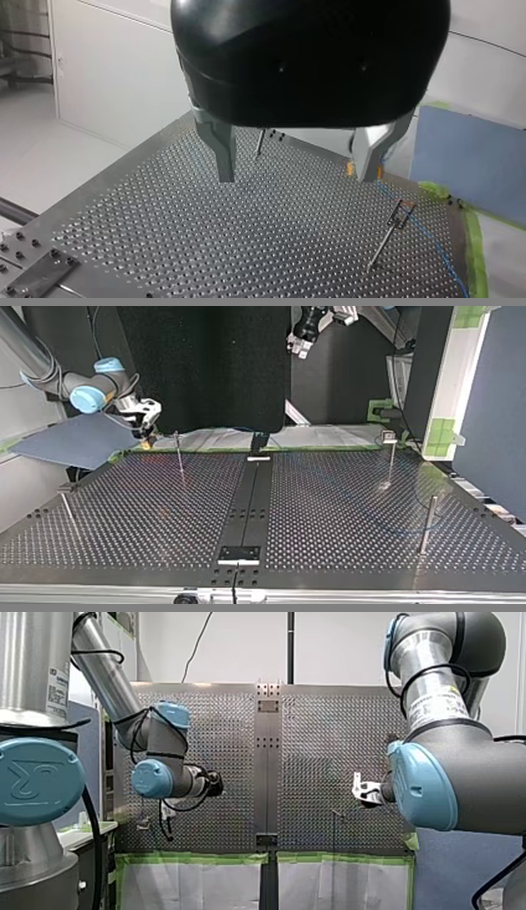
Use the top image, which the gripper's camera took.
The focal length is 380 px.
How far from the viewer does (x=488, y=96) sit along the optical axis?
5.011 feet

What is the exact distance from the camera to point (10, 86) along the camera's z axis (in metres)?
2.222

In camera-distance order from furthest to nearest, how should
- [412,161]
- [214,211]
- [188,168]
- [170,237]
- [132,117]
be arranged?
[132,117] > [412,161] > [188,168] > [214,211] > [170,237]

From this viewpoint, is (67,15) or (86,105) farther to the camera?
(86,105)

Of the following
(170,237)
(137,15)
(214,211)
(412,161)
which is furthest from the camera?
(137,15)

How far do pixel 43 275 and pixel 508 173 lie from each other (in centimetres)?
129.5

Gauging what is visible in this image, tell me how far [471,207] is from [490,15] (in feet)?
2.636

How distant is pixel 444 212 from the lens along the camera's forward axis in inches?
38.78

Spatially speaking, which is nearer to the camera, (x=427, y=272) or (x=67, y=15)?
(x=427, y=272)

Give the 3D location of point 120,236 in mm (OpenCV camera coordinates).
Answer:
(-259, 134, 669)

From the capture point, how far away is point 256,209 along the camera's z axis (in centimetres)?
81.7

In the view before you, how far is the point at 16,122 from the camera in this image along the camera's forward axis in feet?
6.564

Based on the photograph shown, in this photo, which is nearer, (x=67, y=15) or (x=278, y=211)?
(x=278, y=211)

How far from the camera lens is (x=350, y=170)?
1033mm

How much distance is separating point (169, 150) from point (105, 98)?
117.2 cm

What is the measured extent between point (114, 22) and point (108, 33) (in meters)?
0.065

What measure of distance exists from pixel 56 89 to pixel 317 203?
1.691 m

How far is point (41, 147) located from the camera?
6.192ft

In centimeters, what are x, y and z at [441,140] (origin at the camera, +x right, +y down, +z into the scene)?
(60.1, -6.8, 130.0)

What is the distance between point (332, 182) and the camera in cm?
97.9

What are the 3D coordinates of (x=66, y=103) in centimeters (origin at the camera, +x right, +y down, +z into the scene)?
(-106.0, -30.1, 199.6)

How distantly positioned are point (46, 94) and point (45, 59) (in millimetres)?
224

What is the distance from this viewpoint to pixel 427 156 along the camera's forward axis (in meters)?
1.245
